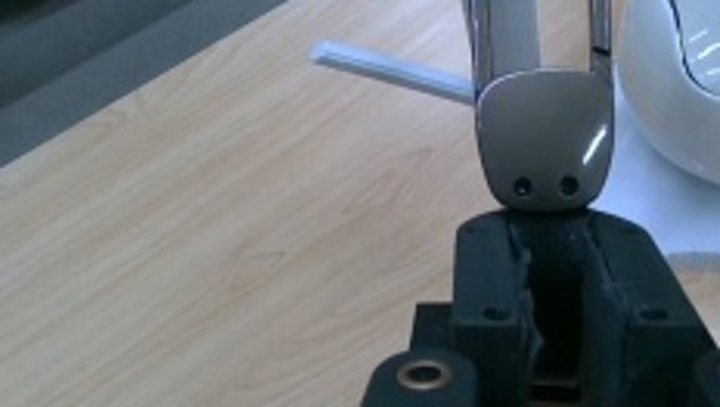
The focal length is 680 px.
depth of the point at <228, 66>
around 470 mm
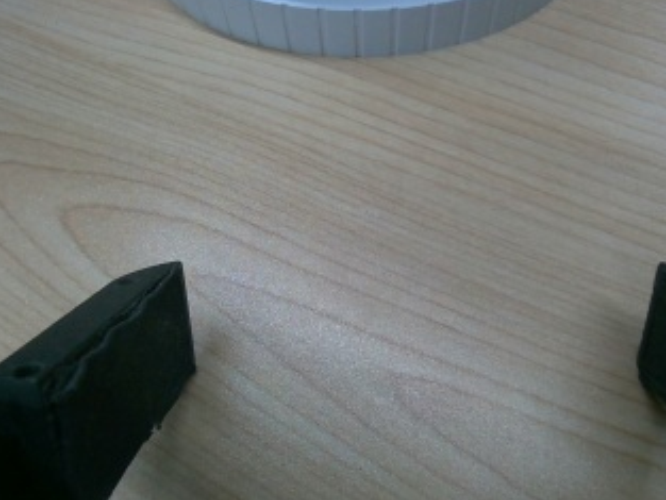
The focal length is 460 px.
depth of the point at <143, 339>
around 72 mm
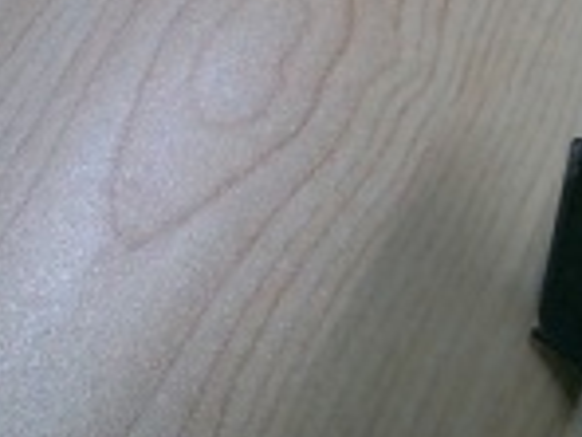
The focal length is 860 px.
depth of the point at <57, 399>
around 92 mm
